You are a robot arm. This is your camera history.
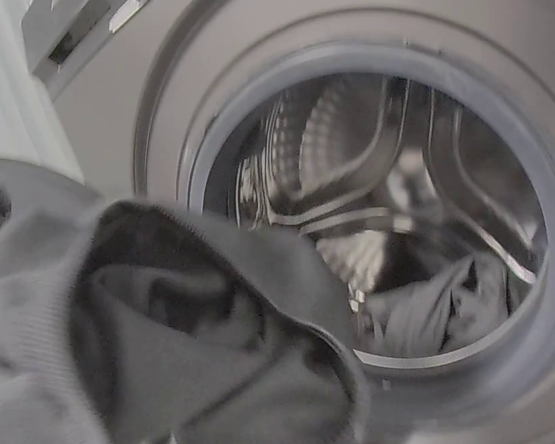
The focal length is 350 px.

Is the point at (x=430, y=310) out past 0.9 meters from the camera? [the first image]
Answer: no
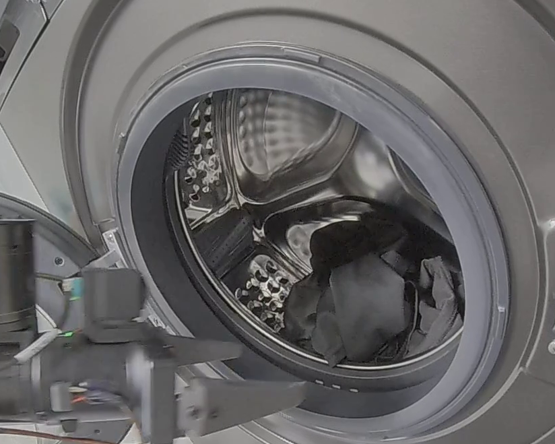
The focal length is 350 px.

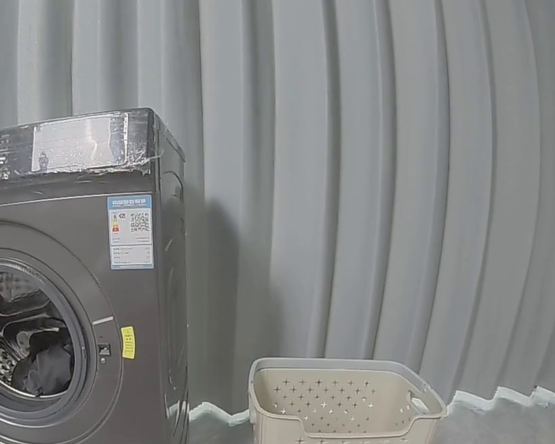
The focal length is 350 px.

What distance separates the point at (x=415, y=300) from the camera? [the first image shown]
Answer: approximately 0.431 meters
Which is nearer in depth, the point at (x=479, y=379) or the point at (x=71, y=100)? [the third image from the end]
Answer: the point at (x=479, y=379)
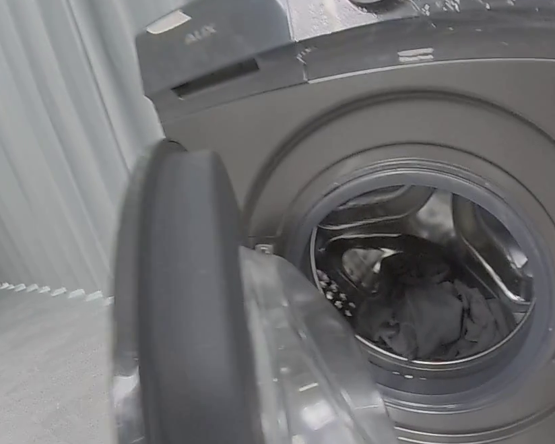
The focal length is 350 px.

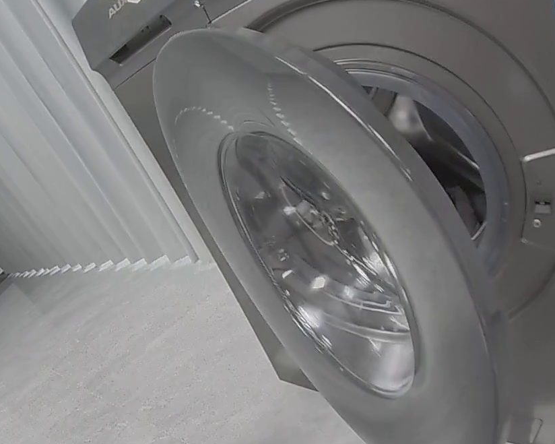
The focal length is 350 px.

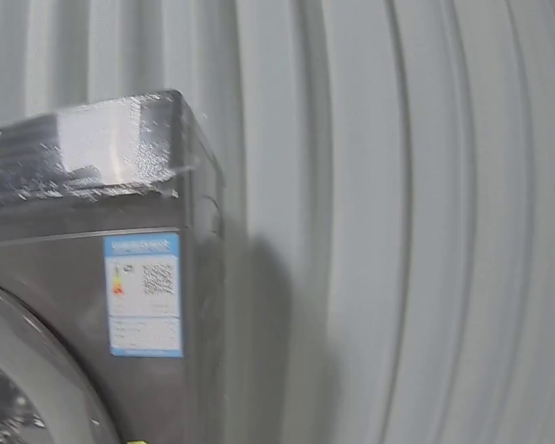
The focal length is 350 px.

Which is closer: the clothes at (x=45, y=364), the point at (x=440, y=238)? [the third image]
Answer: the clothes at (x=45, y=364)
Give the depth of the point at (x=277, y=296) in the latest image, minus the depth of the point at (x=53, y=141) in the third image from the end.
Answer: -0.490 meters
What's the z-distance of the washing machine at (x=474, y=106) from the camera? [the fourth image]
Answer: approximately 0.299 meters
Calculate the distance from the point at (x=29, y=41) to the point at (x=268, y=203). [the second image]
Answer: approximately 0.419 meters
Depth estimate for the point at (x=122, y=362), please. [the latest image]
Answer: approximately 0.277 meters
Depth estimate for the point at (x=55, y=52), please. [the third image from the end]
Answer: approximately 1.106 meters
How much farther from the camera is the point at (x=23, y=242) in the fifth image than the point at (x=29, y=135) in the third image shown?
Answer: 1.843 meters
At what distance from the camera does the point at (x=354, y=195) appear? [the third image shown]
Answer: approximately 1.119 meters
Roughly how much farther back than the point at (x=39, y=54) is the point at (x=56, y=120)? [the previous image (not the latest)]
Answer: approximately 0.192 meters
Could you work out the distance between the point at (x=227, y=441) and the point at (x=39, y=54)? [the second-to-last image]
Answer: approximately 1.482 meters
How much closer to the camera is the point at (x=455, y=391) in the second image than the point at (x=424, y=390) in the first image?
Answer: 0.102 meters
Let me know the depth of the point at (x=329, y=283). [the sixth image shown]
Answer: approximately 0.875 meters
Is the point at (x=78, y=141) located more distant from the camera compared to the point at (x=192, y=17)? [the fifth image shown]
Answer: yes
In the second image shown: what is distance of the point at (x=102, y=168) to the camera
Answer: approximately 0.304 meters
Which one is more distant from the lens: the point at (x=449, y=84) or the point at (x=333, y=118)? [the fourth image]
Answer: the point at (x=333, y=118)
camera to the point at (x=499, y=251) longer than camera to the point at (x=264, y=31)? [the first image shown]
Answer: yes
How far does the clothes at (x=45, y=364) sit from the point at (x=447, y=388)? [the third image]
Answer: approximately 1.329 meters
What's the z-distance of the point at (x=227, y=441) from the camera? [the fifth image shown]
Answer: approximately 0.685 meters
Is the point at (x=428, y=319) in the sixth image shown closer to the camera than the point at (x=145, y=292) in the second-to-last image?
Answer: yes
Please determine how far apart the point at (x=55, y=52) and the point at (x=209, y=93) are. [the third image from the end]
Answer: approximately 1.099 meters
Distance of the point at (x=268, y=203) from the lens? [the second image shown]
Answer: approximately 0.600 meters
